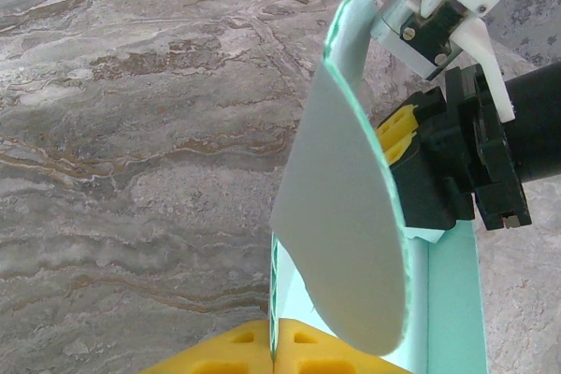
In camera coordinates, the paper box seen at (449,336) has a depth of 0.218 m.
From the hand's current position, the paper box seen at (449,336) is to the right.
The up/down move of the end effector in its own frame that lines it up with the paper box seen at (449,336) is 0.093 m down.
